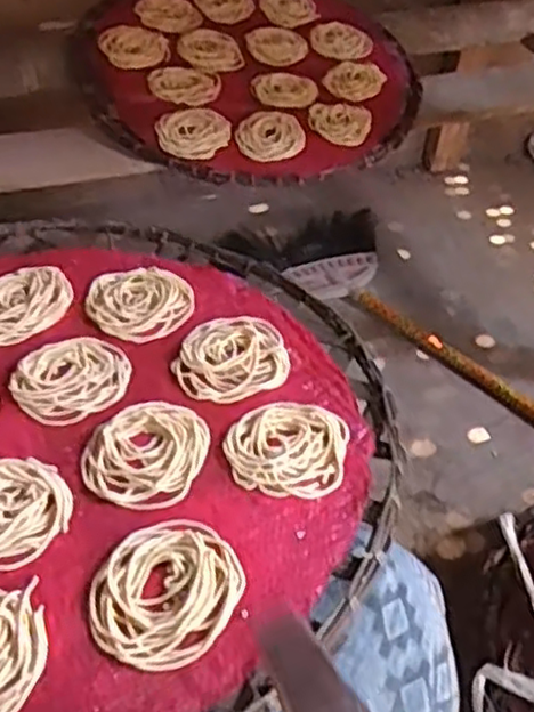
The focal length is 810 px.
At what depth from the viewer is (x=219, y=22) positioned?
0.997 metres

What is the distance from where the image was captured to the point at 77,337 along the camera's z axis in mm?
545

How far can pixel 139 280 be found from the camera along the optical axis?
0.578 m

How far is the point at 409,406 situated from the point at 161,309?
1.901 ft

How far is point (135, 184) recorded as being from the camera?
1343mm

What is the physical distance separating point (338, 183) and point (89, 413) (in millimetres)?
973

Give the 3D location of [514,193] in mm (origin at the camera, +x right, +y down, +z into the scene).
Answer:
(467, -307, 1497)

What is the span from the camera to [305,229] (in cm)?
137.2

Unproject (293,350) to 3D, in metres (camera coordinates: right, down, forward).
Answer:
(0.018, -0.004, 0.542)

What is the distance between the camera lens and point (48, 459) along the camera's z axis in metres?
0.469

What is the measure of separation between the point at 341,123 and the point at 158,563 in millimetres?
583

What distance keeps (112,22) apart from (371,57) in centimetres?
30.8

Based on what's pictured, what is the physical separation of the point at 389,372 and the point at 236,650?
2.491 ft

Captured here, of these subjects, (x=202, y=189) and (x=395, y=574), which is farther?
(x=202, y=189)

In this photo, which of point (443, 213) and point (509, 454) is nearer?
point (509, 454)

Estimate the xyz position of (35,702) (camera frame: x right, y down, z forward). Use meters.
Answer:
(-0.102, 0.154, 0.372)

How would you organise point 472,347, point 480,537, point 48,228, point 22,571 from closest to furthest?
1. point 22,571
2. point 48,228
3. point 480,537
4. point 472,347

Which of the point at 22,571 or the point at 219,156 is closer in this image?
the point at 22,571

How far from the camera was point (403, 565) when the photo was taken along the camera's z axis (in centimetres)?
49.3

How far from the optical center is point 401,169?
4.930ft

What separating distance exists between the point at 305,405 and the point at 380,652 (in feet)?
0.482

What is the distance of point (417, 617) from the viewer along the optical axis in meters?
0.472

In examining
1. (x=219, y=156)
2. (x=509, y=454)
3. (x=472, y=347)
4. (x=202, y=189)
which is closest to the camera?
(x=219, y=156)
